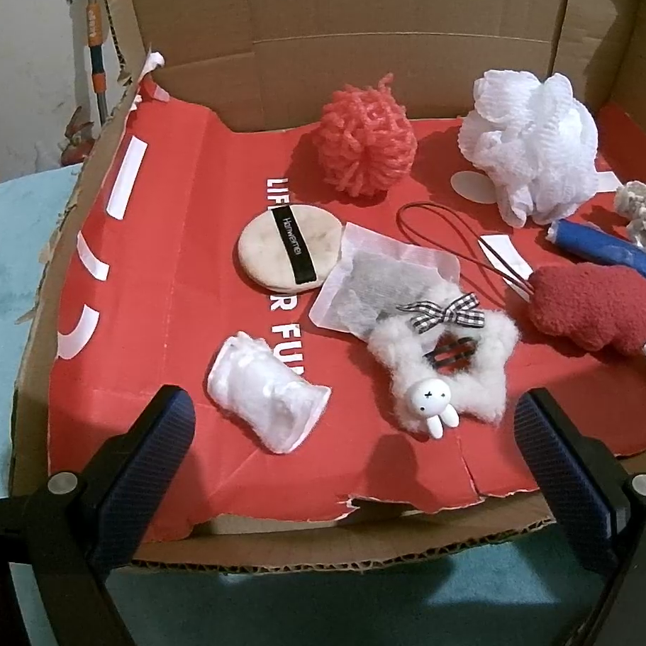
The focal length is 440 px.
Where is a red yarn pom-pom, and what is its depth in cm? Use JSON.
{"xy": [364, 135], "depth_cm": 20.0}
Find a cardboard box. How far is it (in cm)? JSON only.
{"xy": [262, 23], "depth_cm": 22.7}
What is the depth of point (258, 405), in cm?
14.9
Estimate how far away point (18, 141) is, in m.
1.007
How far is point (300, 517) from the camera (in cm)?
12.7
